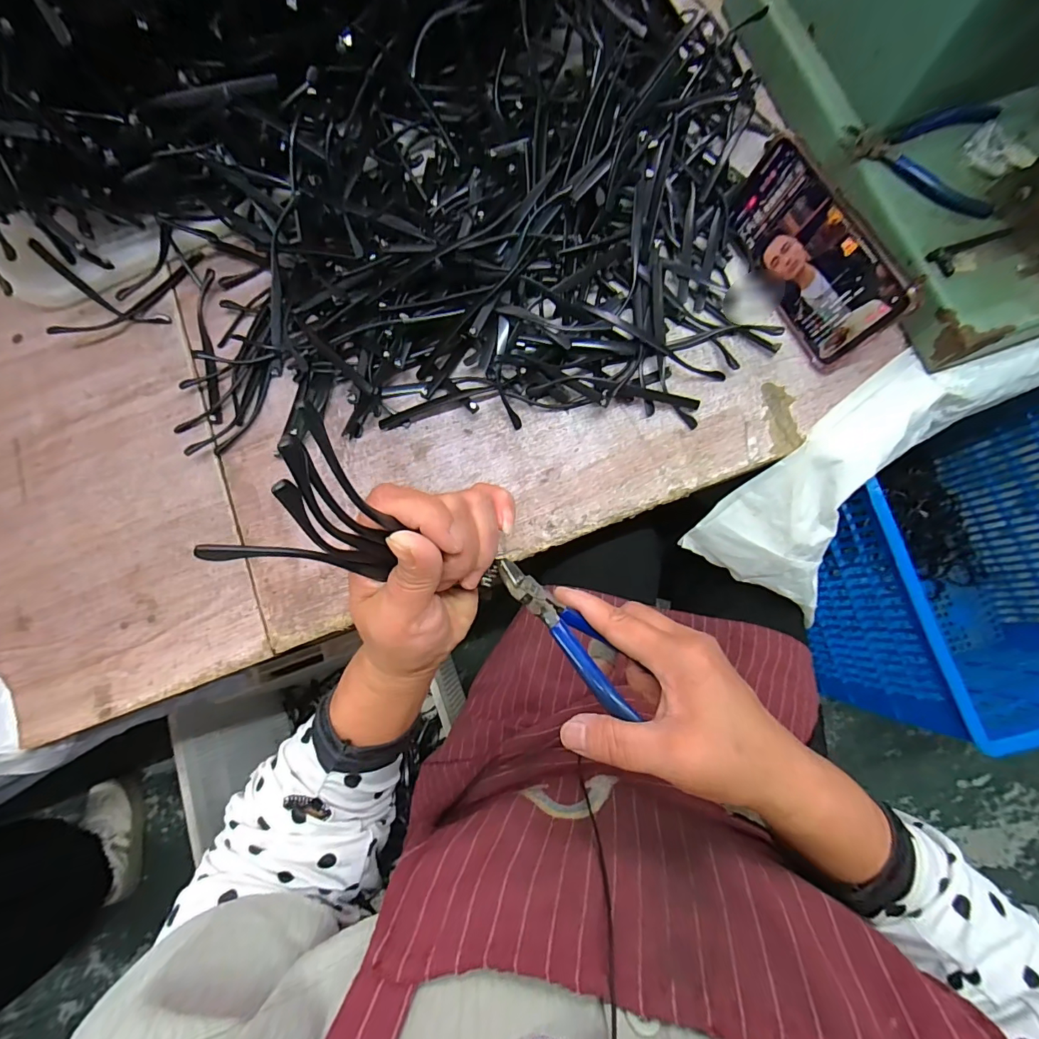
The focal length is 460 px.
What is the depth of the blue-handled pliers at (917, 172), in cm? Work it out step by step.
Opposite edges: (849, 129), (993, 214)
True size across the view ≈ 13.3 cm
Size in pixels = √((993 − 849)² + (214 − 129)²) = 167 px
Depth = focal length × true size / size in pixels = 460 × 13.3 / 167 = 36.6 cm
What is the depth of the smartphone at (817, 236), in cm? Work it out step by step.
Opposite edges: (763, 147), (895, 319)
True size across the view ≈ 16.8 cm
Size in pixels = √((895 − 763)² + (319 − 147)²) = 217 px
Depth = focal length × true size / size in pixels = 460 × 16.8 / 217 = 35.6 cm
